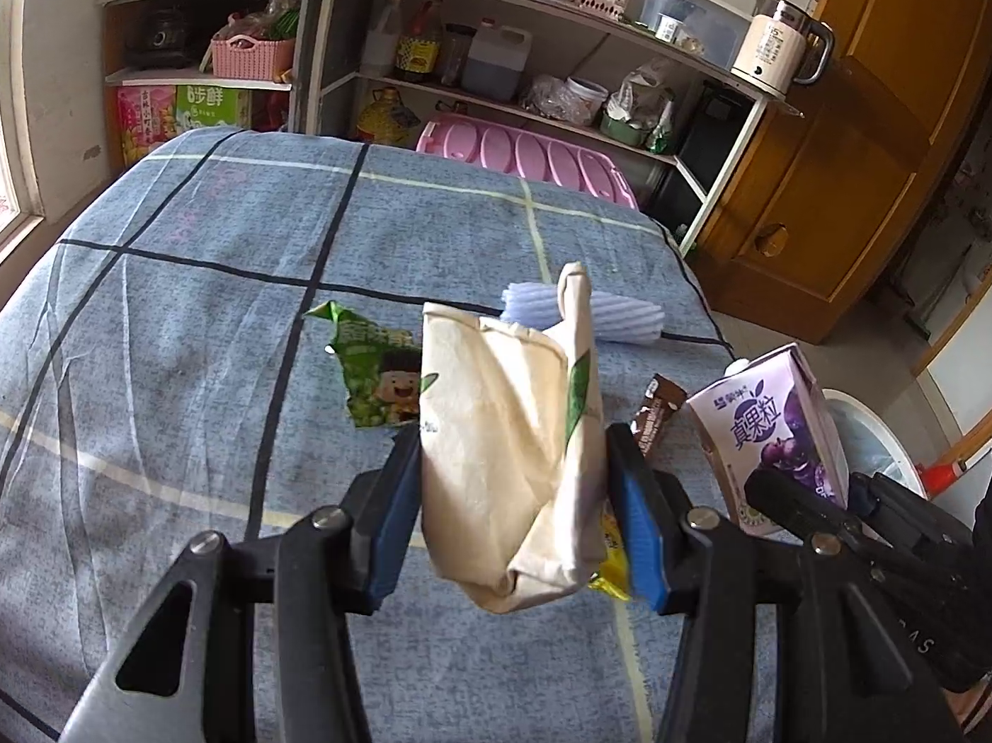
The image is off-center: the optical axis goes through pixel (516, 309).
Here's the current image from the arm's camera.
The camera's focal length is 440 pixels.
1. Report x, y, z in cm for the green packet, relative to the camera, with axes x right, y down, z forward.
(-6.8, 2.6, 20.9)
